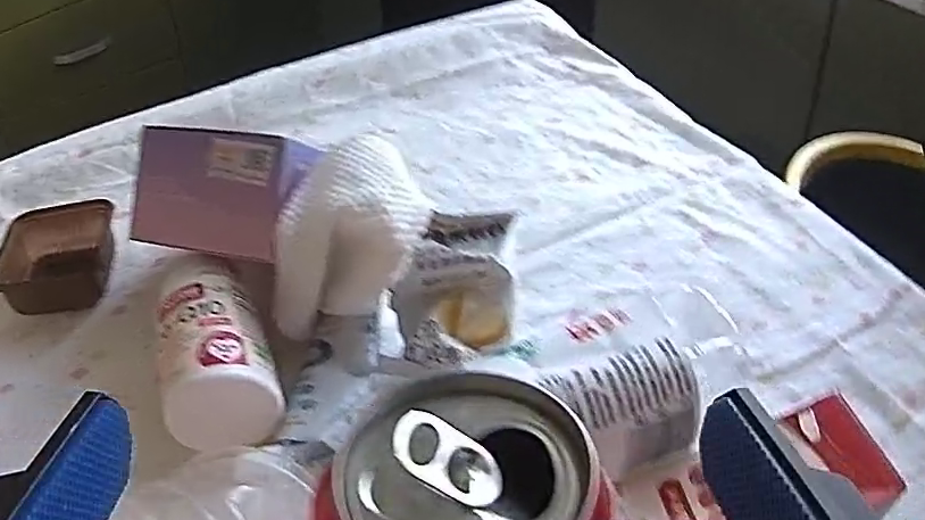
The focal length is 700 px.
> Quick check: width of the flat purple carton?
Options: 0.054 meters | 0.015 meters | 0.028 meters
0.054 meters
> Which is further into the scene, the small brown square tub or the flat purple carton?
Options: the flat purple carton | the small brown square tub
the small brown square tub
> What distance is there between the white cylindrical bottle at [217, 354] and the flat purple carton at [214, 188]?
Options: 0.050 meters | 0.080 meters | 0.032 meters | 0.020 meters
0.080 meters
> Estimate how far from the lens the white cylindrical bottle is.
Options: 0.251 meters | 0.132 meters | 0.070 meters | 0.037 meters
0.251 meters
